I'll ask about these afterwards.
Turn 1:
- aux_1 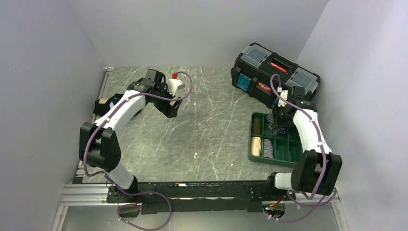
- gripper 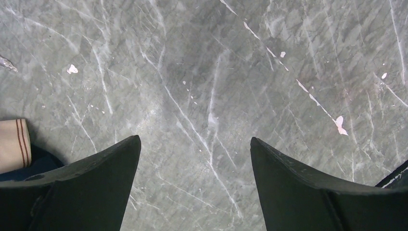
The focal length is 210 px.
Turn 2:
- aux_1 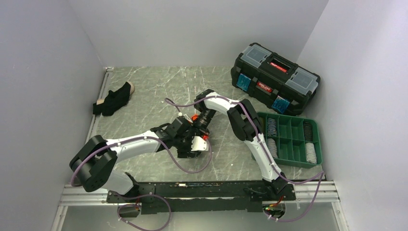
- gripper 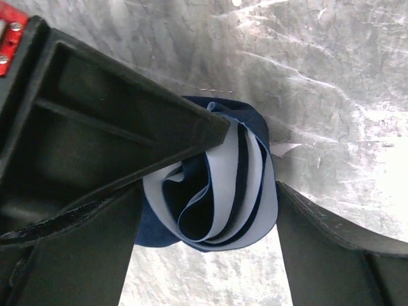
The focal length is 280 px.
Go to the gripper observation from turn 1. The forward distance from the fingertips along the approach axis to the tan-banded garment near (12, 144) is 4.5 centimeters.
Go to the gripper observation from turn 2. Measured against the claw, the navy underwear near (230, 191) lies right.
